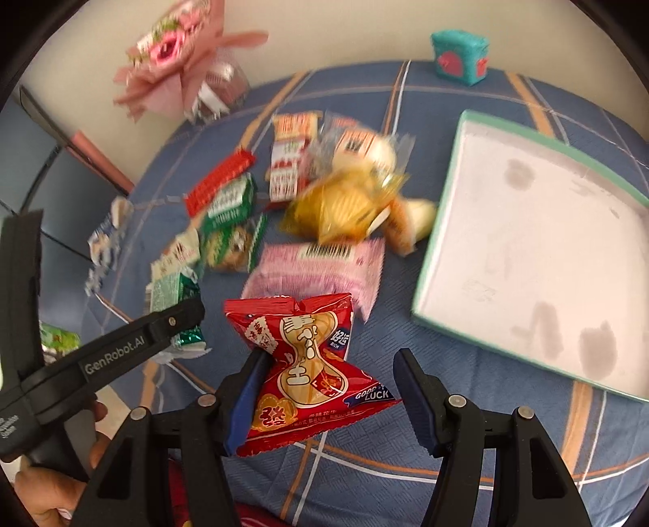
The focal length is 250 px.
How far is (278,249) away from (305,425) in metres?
0.13

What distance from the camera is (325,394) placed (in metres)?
0.09

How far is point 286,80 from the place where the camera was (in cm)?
40.3

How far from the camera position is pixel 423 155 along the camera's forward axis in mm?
214

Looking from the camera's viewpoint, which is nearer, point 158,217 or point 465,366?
point 465,366

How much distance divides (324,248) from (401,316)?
0.235 ft

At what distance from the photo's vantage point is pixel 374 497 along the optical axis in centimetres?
12.3

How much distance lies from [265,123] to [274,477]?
1.484ft

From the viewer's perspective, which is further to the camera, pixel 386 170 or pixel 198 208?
pixel 198 208

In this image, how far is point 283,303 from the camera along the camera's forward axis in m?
0.11

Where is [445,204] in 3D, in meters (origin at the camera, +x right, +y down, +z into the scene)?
(0.091, -0.064, 0.173)

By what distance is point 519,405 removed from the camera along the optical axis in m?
0.12

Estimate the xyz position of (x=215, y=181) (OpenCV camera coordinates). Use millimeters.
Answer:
(-154, -142, 294)

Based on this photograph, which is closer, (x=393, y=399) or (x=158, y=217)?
(x=393, y=399)

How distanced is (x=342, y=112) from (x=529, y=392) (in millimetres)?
366

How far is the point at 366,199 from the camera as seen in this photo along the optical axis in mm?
150

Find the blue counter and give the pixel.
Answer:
[521,439]

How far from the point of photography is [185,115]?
36.4 cm
